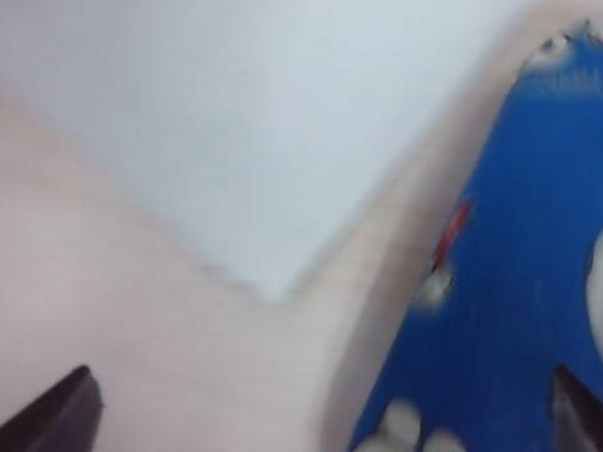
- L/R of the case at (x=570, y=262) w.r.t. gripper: Right
